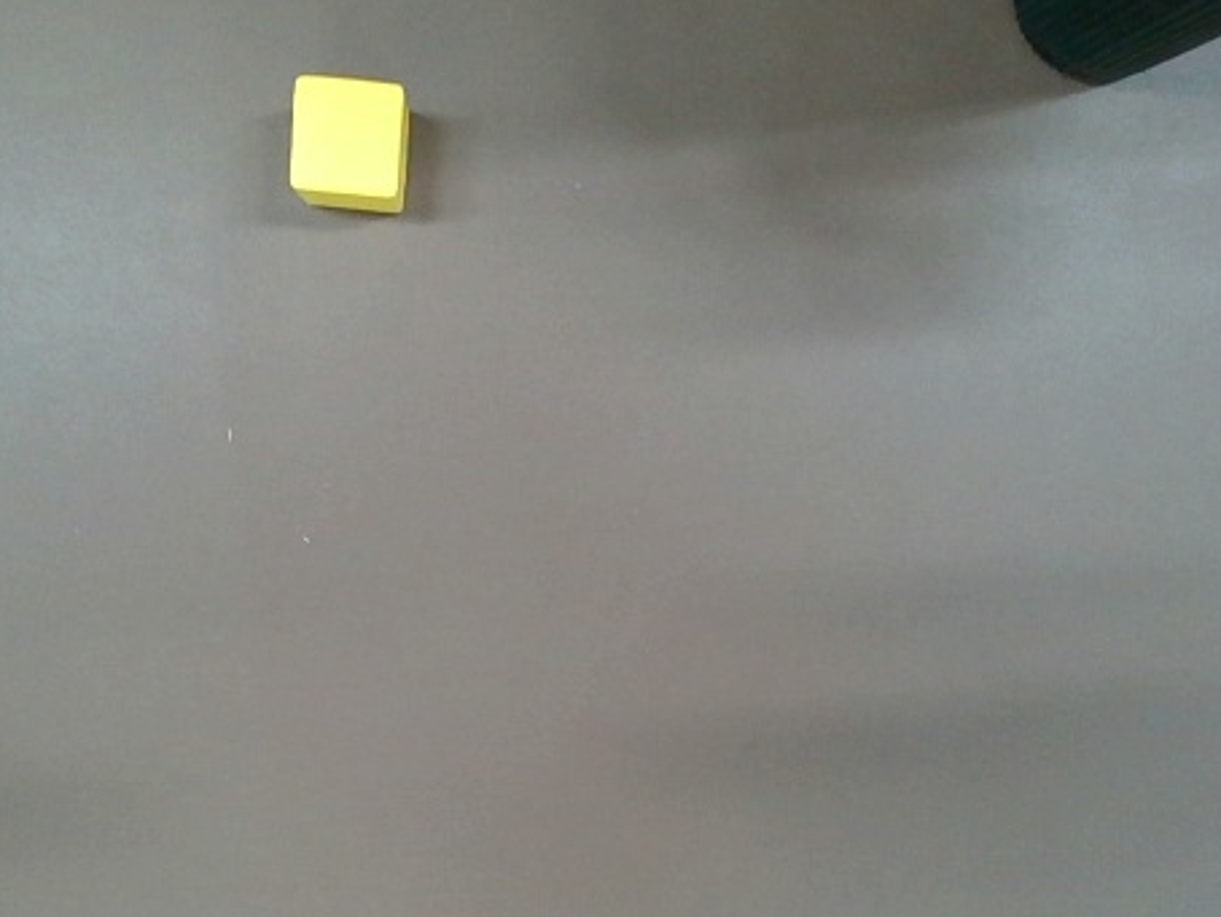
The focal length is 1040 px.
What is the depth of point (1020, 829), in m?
0.589
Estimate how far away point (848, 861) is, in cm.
59.4
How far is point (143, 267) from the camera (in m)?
0.526
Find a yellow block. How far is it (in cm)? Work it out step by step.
Location: (348, 119)
Edge pixels: (346, 207), (352, 78)
Apparent size = √((352 − 346)² + (207 − 78)²) = 129 px
Actual size ≈ 5.5 cm
Depth = focal length × actual size / apparent size = 1040 × 5.5 / 129 = 44.3 cm
